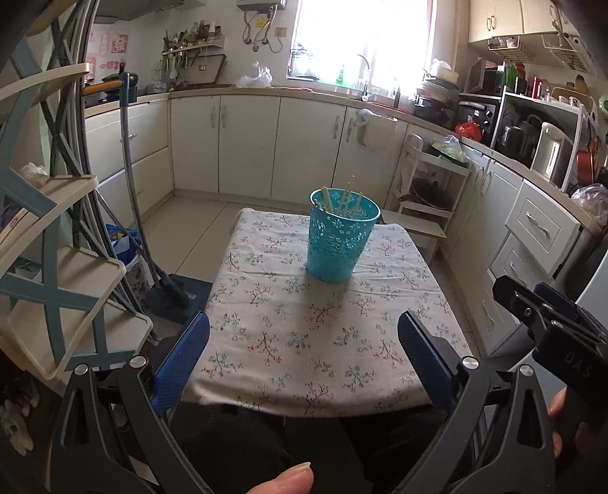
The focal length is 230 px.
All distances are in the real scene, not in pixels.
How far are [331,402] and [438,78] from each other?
190.0cm

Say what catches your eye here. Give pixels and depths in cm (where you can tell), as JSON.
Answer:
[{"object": "teal perforated cup", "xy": [342, 239], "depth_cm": 40.6}, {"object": "shelf rack", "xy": [56, 236]}, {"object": "mop", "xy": [170, 292], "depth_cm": 74.1}, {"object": "floral cloth", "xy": [311, 334], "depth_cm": 37.1}]

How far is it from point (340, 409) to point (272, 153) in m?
1.355

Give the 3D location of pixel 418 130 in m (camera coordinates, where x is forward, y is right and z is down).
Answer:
(1.138, 0.683, -0.685)

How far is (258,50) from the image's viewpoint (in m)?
1.330

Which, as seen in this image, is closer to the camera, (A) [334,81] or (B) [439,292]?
(B) [439,292]

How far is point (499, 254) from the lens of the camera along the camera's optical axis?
30.64 inches

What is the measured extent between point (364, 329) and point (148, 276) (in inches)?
35.14

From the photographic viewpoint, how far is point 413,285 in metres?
0.500

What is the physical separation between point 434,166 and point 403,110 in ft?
2.200

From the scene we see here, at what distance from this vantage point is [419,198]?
1.184 meters

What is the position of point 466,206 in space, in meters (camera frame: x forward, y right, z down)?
(1.068, 0.922, -0.225)

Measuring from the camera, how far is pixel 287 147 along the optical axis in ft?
4.293

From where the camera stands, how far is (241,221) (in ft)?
2.010

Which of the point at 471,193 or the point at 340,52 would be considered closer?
the point at 471,193

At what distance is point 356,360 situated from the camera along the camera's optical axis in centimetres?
33.6

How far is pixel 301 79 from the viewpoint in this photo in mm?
1482

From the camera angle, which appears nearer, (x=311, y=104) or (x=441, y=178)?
(x=311, y=104)
